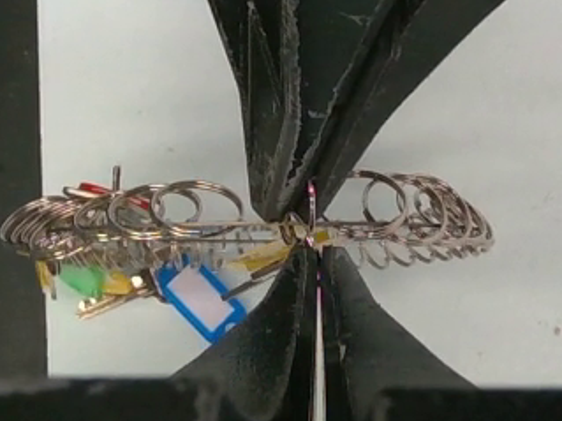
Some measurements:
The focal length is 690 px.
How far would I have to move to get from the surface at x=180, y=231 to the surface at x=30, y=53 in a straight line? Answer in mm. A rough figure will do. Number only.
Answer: 186
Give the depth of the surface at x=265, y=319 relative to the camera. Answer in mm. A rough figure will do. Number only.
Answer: 100
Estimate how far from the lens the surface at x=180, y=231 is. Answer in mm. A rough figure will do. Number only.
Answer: 184
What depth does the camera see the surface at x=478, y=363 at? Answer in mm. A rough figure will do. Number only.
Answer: 343
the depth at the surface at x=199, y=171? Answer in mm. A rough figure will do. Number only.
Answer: 330
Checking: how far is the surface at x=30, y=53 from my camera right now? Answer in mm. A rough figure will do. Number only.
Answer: 325
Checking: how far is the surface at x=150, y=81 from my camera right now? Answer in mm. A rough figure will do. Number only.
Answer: 333
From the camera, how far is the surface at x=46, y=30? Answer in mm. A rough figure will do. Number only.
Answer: 326
